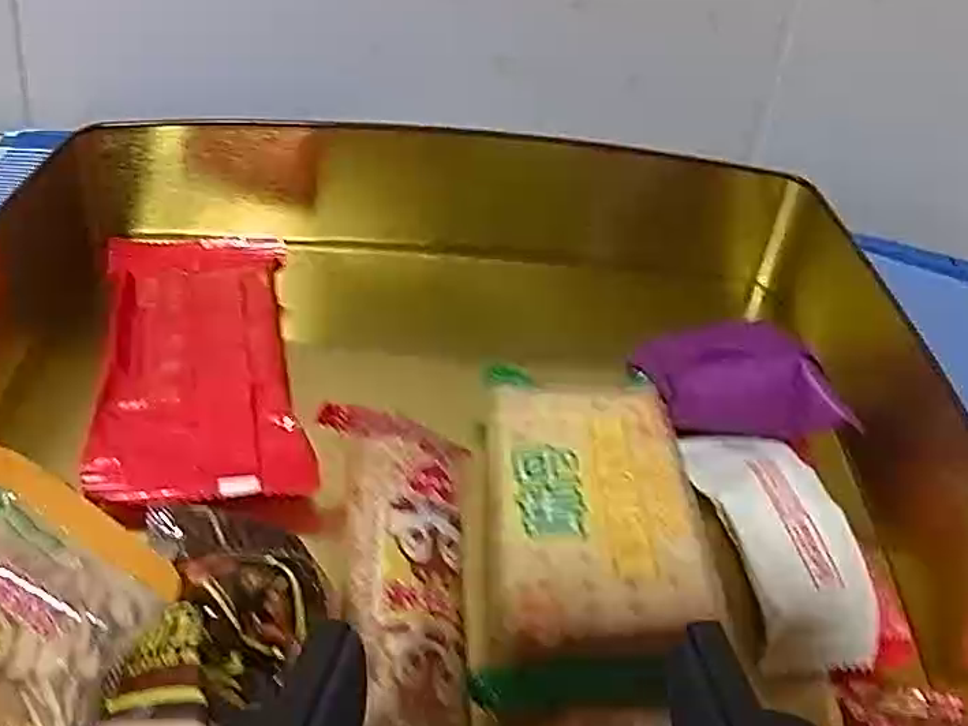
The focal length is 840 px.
If the photo is trimmed a little at a time from the top, which of the cracker pack or the purple wrapper gets cut off first? Answer: the purple wrapper
Moving the center of a region of interest from the cracker pack over to the red packet seen at column 194, row 367, is the horizontal move to the left or right? Answer: left
Does the purple wrapper come after or before the image centre in a right-to-left scan? Answer: before
Taking image rows numbered from the top, is the row of the red packet seen at column 194, row 367 minus the row of the cracker pack negative or positive? Answer: negative
Sweeping across the picture rightward, which of the cracker pack or the red packet seen at column 194, row 367 gets touched first? Answer: the red packet
To spot the purple wrapper near the beginning of an edge-to-edge sweep of the photo, should the sweep begin at the right or left edge? Answer: right
